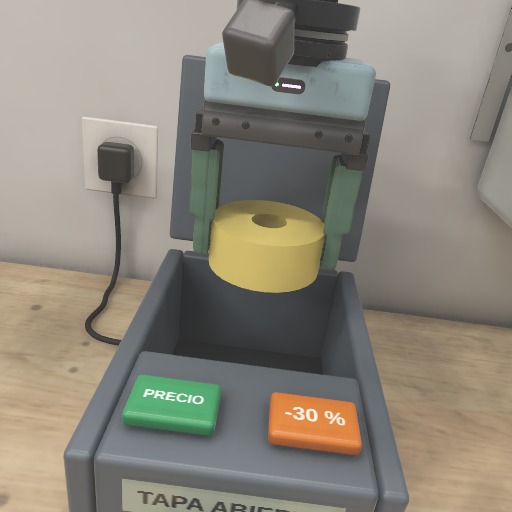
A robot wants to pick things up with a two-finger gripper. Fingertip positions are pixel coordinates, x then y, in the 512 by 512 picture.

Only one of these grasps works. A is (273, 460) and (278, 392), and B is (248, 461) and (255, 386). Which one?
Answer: A

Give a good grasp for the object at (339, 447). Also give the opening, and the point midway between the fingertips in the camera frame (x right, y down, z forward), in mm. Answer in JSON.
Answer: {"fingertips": [[309, 392], [315, 469]], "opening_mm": 53, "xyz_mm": [30, 92, 258]}

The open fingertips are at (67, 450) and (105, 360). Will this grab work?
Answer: No

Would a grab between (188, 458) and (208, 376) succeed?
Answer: Yes

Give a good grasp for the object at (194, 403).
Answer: [[163, 449], [183, 375]]

